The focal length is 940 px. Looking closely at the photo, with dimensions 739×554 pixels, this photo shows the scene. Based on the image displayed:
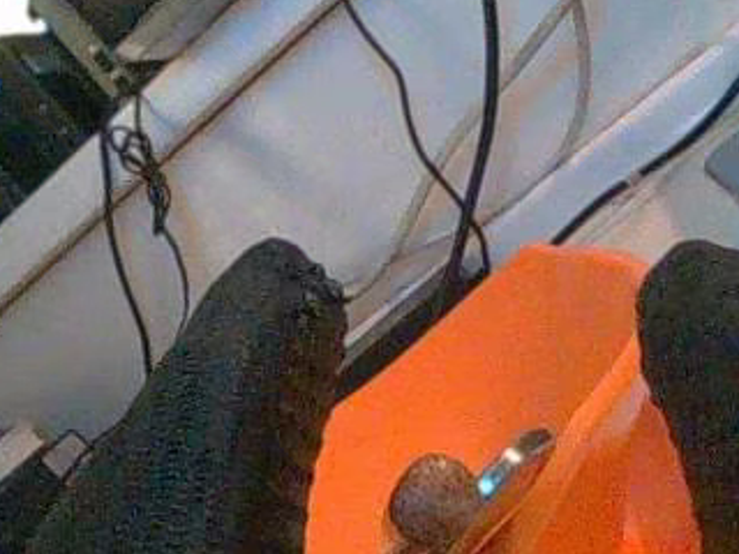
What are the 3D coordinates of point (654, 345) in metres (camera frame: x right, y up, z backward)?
(0.030, -0.007, -0.097)

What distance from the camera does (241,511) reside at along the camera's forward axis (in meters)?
0.068

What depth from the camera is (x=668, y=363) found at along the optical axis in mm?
93

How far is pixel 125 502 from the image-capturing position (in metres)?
0.067

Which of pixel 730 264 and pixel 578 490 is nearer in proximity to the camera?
pixel 730 264

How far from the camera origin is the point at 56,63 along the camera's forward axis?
650mm

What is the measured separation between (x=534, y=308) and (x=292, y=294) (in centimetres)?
18.8

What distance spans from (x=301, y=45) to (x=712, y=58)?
0.790 ft

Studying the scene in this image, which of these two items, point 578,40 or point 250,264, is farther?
point 578,40

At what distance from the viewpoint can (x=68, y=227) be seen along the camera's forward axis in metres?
0.606

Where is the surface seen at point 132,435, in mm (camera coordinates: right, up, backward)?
(-18, -12, -72)

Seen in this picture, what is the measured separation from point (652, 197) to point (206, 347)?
1.483 feet

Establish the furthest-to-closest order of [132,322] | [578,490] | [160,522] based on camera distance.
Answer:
1. [132,322]
2. [578,490]
3. [160,522]

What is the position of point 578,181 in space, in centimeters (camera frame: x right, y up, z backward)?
(12.5, 5.7, -54.7)

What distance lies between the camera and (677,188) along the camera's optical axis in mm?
476

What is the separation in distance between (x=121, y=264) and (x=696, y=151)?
0.367m

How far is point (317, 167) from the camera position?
577 millimetres

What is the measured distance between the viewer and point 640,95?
0.538 m

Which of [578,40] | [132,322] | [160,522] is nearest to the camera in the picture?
[160,522]

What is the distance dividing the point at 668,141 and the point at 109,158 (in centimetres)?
33.7

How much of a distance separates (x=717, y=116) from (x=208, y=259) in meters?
0.324

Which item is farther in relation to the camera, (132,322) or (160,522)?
(132,322)

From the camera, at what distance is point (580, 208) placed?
54.6 centimetres
